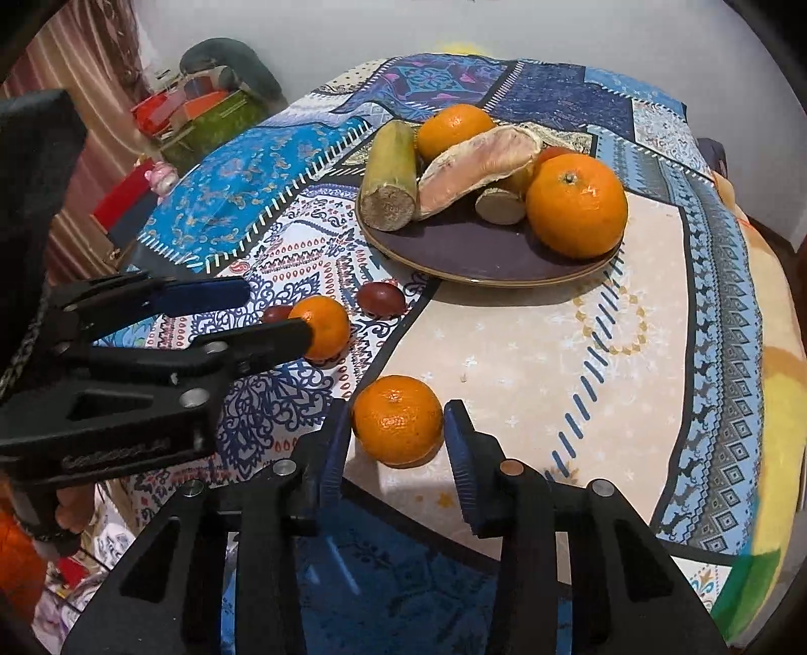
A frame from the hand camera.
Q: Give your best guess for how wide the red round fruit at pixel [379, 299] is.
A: 0.8 in.
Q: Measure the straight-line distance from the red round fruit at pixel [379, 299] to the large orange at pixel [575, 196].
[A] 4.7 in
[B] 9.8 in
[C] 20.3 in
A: A
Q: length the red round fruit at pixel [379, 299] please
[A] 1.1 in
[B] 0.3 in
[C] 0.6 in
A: A
